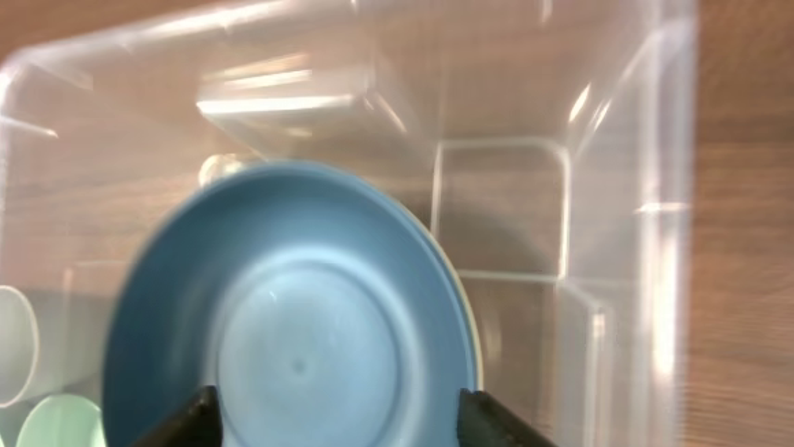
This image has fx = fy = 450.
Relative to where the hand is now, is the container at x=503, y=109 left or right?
Right.
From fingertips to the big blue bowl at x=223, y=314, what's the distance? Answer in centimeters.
20.1 cm.
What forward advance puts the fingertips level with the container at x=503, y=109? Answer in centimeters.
19.5 cm.
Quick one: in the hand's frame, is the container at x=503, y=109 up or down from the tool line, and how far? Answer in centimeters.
Up 3.6 cm.
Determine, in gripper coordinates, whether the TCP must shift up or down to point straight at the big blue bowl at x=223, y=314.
Down.
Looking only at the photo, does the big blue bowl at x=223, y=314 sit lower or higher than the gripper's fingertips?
Higher.
